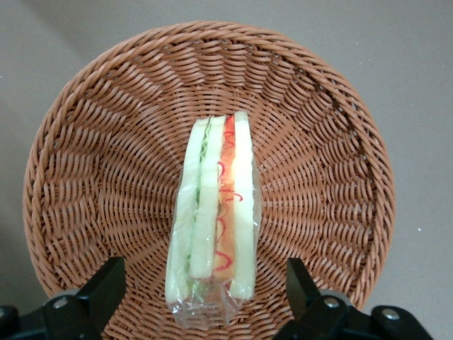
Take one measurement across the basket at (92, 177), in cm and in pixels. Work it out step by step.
Physical span ≈ 28.7 cm
Edges: (25, 180), (393, 180)
Span in pixels = 393 − 25 = 368 px
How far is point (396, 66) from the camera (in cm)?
26.0
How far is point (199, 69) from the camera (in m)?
0.233
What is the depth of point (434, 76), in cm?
26.2
